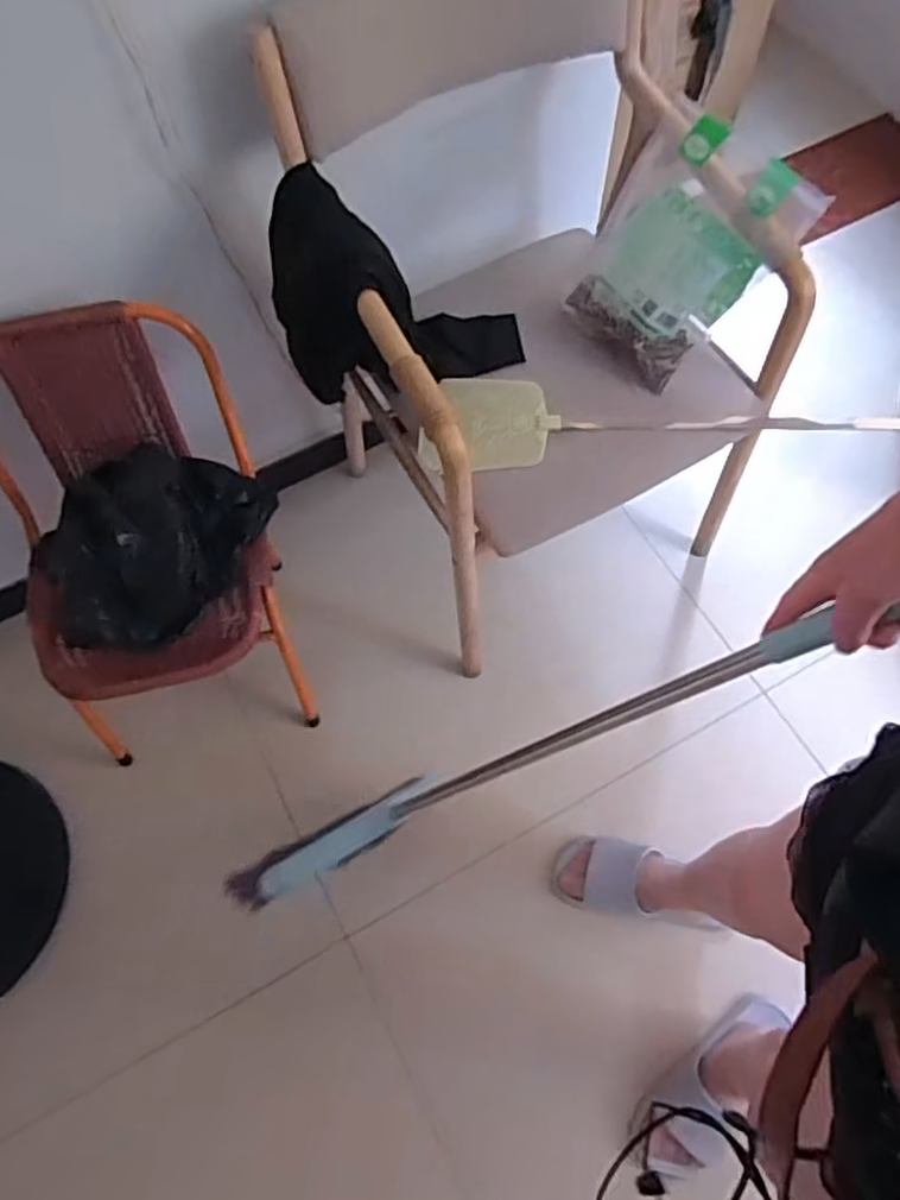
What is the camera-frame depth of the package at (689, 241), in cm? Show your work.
Opposite edges: (766, 156), (598, 338)
Real size parallel to the image plane ~ 32.4 cm
Size in pixels = sqrt((766 - 598)**2 + (338 - 156)**2) = 248 px
Focal length ~ 780 px
Depth = focal length * real size / size in pixels = 780 * 32.4 / 248 = 101.9 cm
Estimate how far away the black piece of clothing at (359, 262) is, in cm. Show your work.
Opposite edges: (279, 180), (522, 362)
Real size parallel to the image plane ~ 38.9 cm
Size in pixels = sqrt((522 - 279)**2 + (362 - 180)**2) = 304 px
Depth = focal length * real size / size in pixels = 780 * 38.9 / 304 = 99.8 cm
